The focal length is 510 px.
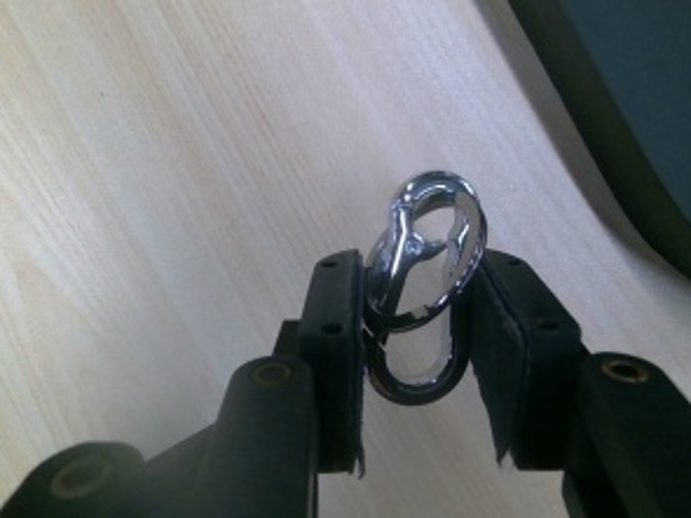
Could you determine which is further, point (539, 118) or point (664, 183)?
point (539, 118)

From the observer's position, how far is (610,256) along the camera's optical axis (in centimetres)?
14.1

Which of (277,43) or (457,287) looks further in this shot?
(277,43)

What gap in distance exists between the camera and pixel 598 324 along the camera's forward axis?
0.143 m

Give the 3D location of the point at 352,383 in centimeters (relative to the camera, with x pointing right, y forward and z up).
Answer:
(0.1, 7.6, -1.9)

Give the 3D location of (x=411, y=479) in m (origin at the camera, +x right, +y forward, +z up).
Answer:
(0.020, 0.153, -0.067)

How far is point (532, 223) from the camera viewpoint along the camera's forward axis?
0.468 ft

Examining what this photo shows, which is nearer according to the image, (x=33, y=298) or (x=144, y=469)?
(x=144, y=469)

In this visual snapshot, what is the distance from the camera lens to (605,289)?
0.142 metres

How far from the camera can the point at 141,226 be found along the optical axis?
156 millimetres

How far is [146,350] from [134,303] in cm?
1.5

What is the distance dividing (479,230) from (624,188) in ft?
0.185

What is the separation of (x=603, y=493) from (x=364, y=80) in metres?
0.118

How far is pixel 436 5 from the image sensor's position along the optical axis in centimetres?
14.1

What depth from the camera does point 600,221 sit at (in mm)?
140

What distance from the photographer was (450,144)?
0.471 ft

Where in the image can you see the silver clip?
(422,273)

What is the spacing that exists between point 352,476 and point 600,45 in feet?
0.474
